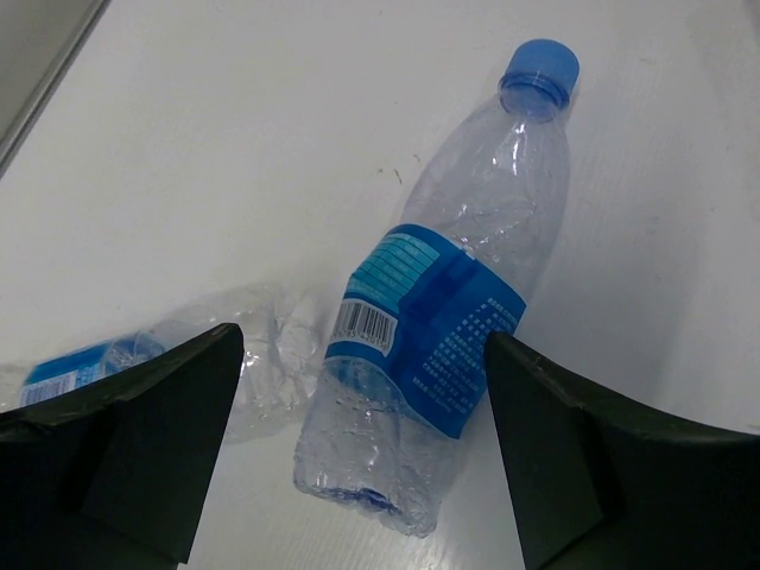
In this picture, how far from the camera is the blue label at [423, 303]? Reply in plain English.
From where the picture was taken, the blue label at [423, 303] is about 178 mm away.

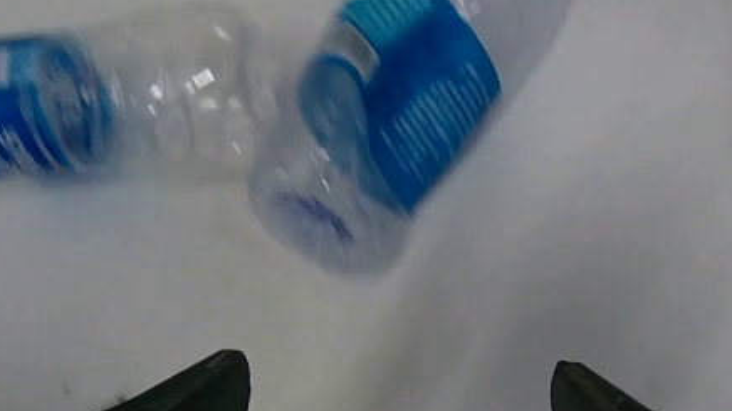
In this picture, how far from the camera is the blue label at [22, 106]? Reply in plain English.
From where the picture was taken, the blue label at [22, 106] is about 250 mm away.

